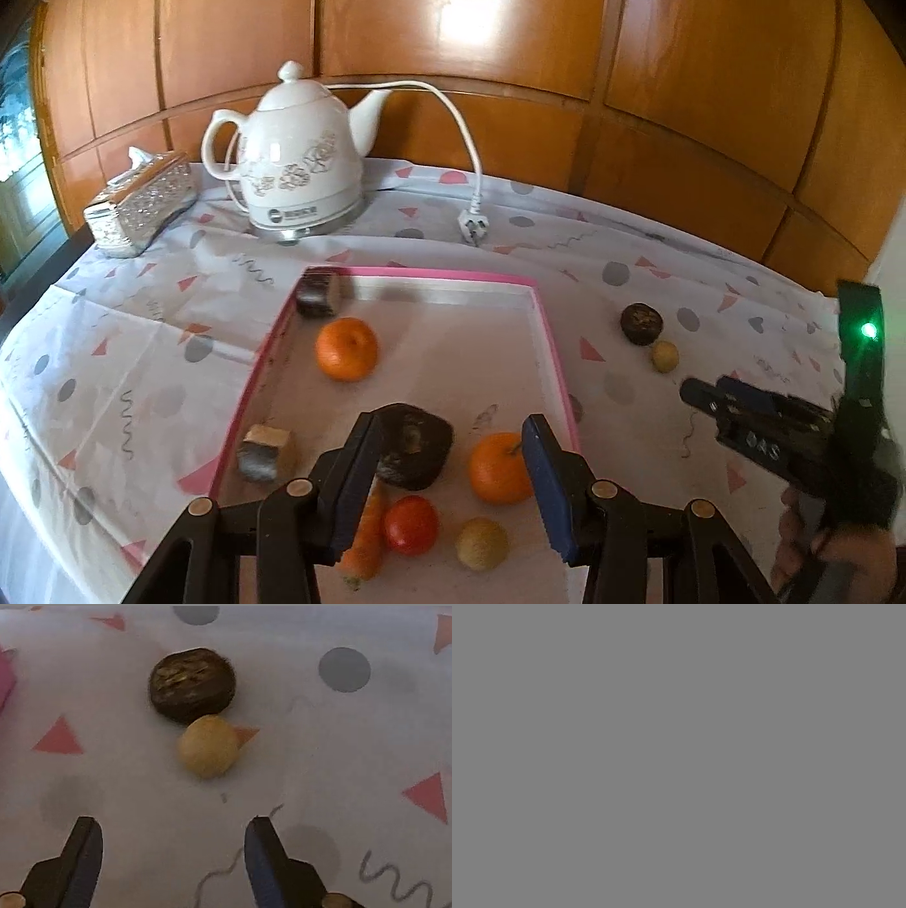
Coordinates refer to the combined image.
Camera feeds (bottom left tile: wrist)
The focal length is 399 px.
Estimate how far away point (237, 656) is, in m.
0.226
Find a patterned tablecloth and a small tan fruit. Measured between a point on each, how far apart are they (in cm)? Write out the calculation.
Patterned tablecloth: pixel (440, 722), depth: about 17.6 cm
Small tan fruit: pixel (209, 746), depth: about 16.8 cm
Gap across the image: about 12.7 cm
Depth gap = 17.6 - 16.8 = 0.8 cm
Total distance = sqrt(gap across the image^2 + depth gap^2) = sqrt(12.7^2 + 0.8^2) = 12.7 cm
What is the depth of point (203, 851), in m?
0.153
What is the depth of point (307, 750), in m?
0.180
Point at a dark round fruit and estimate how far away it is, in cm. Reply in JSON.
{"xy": [192, 686], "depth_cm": 18.9}
